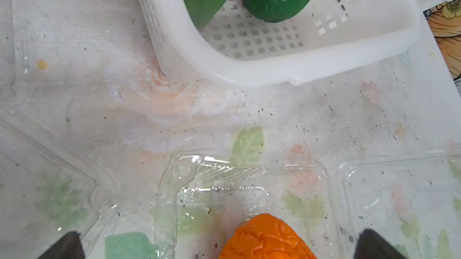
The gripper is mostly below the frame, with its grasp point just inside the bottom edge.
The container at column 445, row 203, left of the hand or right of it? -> Right
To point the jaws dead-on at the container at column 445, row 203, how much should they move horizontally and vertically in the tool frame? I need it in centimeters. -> Right by 30cm and down by 20cm
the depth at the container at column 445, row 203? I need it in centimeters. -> Around 37cm
